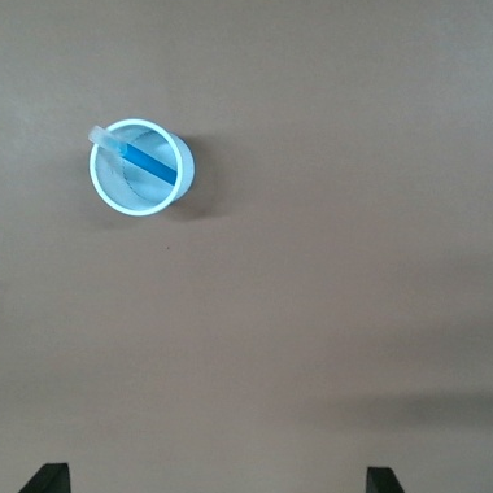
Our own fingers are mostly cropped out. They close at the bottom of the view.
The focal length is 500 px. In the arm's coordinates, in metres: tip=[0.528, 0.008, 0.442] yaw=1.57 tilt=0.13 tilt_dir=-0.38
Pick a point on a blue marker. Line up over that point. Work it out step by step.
Blue marker: pixel (101, 138)
Where the gripper would land: (260, 260)
Gap right in the image ~ -0.143 m
Gap up in the image ~ 0.133 m
Image right, in the arm's axes = (cos(yaw), sin(yaw)) = (cos(1.57), sin(1.57)) = (0.001, 1.000)
Image up, in the arm's axes = (-sin(yaw), cos(yaw)) = (-1.000, 0.001)
Move = gap right * image right + gap up * image up = -0.143 * (0.001, 1.000) + 0.133 * (-1.000, 0.001) = (-0.133, -0.143) m
New position = tip + move = (0.528, 0.008) + (-0.133, -0.143) = (0.395, -0.135) m
Length of the move = sqrt((-0.133)**2 + (-0.143)**2) = 0.195 m
Lined up before moving (within 0.02 m)? 0.195 >= 0.02, so no
